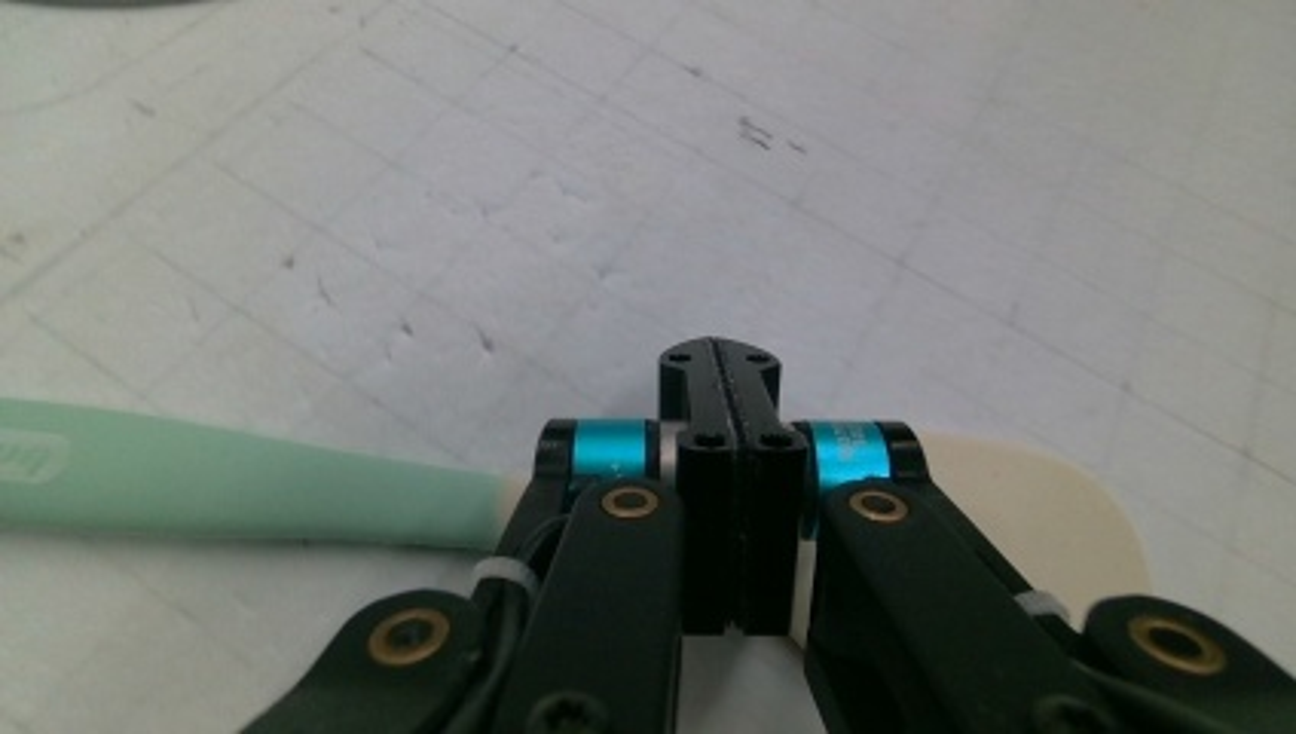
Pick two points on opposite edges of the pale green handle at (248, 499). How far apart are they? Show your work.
True size ≈ 1.5 cm
Edges: (245, 538), (254, 435)
Apparent size = √((254 − 245)² + (538 − 435)²) = 103 px
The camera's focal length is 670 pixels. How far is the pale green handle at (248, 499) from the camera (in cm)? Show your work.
Distance = focal length × true size ÷ apparent size = 670 × 1.5 ÷ 103 = 9.8 cm
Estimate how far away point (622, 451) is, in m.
0.080
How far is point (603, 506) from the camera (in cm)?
6.9
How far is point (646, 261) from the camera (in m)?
0.126
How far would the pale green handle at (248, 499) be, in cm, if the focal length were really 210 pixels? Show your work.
Distance = focal length × true size ÷ apparent size = 210 × 1.5 ÷ 103 = 3.1 cm
